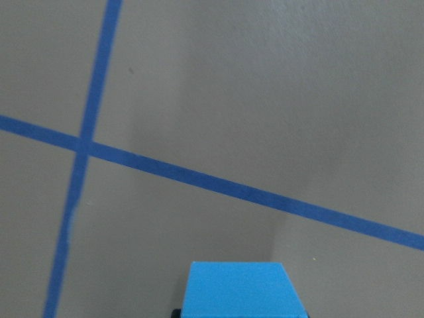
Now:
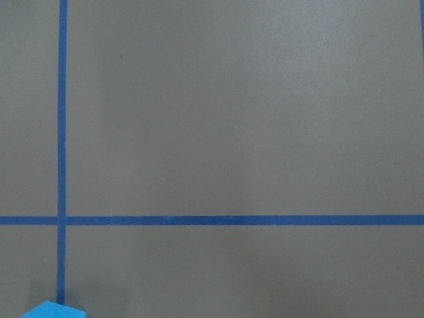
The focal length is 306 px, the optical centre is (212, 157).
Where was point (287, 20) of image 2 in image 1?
out of view
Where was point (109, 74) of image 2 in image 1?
out of view
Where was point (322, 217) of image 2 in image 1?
out of view
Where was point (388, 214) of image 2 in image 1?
[20, 114]
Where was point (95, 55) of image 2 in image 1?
out of view
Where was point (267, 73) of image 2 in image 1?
out of view
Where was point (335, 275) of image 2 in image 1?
out of view
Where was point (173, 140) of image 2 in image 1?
out of view
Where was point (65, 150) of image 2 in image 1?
out of view
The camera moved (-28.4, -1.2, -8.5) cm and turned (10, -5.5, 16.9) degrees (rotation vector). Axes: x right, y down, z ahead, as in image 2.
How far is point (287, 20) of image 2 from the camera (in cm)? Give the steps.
In image 1: out of view, so can't triangulate
Estimated depth ≈ 33.0 cm
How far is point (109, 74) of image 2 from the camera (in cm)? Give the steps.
In image 1: out of view, so can't triangulate
Estimated depth ≈ 35.3 cm
